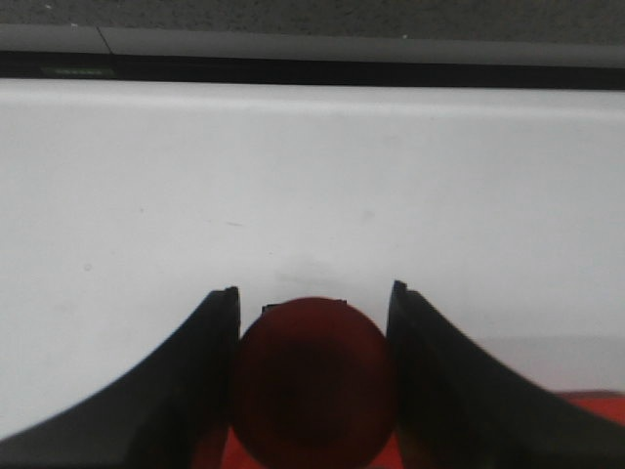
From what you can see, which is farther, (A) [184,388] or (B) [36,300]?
(B) [36,300]

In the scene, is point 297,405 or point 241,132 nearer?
point 297,405

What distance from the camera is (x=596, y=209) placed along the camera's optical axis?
29.1 centimetres

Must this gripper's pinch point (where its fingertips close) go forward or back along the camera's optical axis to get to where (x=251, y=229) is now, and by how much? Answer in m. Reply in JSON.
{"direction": "forward", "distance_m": 0.151}

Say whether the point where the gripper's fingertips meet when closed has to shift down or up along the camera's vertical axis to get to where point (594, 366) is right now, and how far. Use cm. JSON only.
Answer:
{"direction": "down", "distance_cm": 5.2}

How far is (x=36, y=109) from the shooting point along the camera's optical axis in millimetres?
271

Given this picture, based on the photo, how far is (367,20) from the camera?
0.744 ft

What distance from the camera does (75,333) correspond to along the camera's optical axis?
0.808ft

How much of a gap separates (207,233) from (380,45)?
13.6cm

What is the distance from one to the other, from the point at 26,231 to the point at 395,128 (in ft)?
0.693

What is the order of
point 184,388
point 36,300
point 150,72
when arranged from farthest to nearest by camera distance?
point 150,72, point 36,300, point 184,388

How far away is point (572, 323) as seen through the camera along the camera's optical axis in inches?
10.81

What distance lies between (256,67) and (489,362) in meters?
0.237

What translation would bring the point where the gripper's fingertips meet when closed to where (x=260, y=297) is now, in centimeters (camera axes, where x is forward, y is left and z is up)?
(14.3, 2.8, -1.1)

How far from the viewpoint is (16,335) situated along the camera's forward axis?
244 mm

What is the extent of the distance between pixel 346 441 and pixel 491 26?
0.207 m

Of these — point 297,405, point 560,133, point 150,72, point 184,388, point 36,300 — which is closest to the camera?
point 184,388

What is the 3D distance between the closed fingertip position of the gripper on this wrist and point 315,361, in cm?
1.8

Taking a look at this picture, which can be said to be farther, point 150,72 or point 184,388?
point 150,72

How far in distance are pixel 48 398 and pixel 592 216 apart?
314mm

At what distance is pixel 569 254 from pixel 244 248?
188 millimetres

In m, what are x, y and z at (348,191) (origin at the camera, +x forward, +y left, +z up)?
(0.277, -0.020, 0.014)

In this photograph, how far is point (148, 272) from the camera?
257 millimetres

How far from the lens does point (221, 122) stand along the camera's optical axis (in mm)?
280

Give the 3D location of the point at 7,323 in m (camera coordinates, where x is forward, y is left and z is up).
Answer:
(0.244, 0.154, -0.055)

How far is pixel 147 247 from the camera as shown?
259mm

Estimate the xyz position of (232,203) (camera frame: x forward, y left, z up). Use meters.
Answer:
(0.269, 0.045, 0.006)
